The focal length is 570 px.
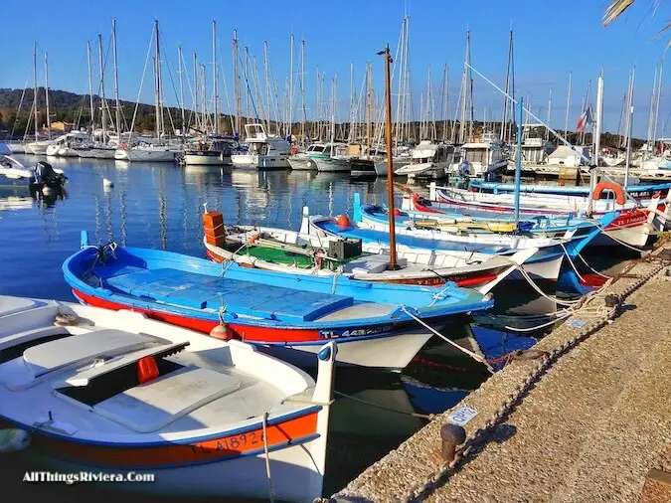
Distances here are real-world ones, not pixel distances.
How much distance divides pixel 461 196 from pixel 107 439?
82.2 feet

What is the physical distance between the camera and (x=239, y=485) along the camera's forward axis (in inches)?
234

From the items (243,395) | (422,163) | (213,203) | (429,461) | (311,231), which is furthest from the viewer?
(422,163)

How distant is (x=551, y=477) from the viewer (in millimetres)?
5156

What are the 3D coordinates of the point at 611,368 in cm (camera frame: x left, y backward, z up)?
(-377, -776, -159)

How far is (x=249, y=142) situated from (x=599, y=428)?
63.7 m

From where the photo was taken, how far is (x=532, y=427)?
19.8 feet

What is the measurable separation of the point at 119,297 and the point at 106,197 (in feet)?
98.8

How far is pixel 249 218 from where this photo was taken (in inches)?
1222

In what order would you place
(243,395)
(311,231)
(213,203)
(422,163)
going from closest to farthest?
(243,395) → (311,231) → (213,203) → (422,163)

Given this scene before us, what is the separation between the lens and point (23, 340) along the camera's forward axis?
7.86 m

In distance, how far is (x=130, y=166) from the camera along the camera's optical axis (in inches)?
2601

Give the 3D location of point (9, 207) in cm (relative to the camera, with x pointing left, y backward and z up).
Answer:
(1873, -3266, 254)

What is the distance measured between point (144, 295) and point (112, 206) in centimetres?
2526

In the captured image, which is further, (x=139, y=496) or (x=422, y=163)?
(x=422, y=163)

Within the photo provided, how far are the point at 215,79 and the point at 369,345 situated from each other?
6981 centimetres

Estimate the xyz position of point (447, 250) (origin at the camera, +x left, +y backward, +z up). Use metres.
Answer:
(-3.10, -15.70, 0.04)

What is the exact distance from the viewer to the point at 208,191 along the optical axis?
43719mm

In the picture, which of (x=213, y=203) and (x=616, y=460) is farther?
(x=213, y=203)

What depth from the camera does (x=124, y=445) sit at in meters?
5.57

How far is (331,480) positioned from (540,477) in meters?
2.79

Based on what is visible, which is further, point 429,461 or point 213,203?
point 213,203

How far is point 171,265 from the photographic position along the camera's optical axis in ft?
41.8
